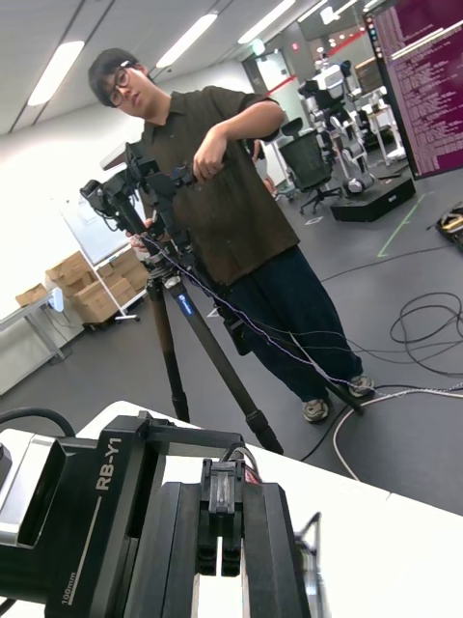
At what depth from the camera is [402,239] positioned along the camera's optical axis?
301.0 centimetres

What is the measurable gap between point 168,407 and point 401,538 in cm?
212.5

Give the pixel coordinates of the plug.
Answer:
(222, 497)

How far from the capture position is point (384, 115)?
14.131 feet

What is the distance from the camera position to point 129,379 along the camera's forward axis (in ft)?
10.289

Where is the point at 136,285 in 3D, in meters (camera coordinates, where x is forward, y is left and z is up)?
(4.771, 1.126, 0.311)

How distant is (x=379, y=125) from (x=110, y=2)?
3.052 meters

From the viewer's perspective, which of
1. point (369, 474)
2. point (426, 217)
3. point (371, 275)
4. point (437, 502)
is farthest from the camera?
point (426, 217)

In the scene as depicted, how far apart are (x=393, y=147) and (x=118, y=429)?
5174mm

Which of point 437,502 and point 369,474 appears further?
point 369,474

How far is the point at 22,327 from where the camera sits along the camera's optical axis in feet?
14.249

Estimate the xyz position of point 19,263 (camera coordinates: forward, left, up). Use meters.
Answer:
(4.348, 2.381, 0.542)

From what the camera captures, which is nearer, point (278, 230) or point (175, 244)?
point (175, 244)

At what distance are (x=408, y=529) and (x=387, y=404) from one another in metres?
1.288

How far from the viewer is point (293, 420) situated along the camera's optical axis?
1849mm

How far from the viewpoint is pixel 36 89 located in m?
4.008

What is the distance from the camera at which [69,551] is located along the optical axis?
0.187 meters

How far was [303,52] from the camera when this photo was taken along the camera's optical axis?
18.405ft
